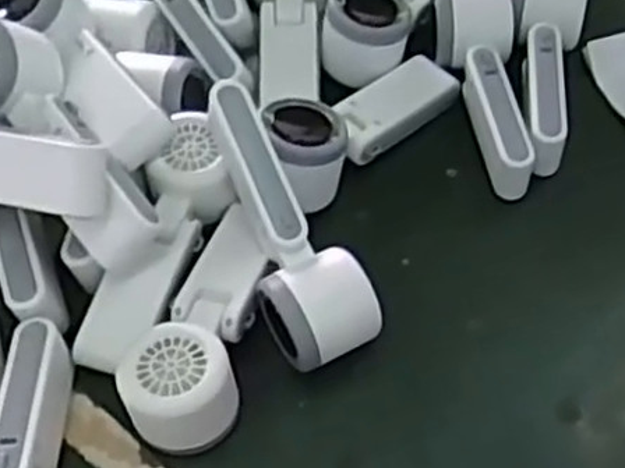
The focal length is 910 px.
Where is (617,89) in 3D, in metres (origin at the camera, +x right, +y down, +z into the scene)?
(0.225, -0.107, 0.659)

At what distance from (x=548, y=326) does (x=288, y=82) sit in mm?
247

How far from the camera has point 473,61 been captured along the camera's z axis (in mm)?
616

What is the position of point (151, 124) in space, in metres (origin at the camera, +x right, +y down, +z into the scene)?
(-0.092, -0.063, 0.556)

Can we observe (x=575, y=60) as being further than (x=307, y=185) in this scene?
Yes

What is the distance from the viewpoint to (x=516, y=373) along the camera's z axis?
0.529m

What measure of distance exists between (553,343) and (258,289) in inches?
6.93

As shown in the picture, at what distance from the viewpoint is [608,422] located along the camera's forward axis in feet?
1.644

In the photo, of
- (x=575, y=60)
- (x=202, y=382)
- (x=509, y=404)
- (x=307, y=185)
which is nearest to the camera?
(x=202, y=382)

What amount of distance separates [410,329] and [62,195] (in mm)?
212

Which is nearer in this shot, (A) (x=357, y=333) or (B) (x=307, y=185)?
(A) (x=357, y=333)

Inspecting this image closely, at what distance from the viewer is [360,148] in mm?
605

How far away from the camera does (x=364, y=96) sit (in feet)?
2.041

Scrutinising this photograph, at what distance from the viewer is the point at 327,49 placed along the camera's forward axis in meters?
0.649

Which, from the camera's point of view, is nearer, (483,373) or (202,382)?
(202,382)

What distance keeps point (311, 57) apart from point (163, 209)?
161 mm

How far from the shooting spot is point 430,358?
54.7cm

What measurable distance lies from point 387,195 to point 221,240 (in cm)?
11.8

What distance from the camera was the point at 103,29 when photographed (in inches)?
25.19

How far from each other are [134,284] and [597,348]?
0.272 m

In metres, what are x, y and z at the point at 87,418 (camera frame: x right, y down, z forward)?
(-0.126, 0.105, 0.525)

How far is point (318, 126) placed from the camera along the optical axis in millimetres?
587

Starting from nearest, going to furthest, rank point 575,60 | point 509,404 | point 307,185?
point 509,404 → point 307,185 → point 575,60
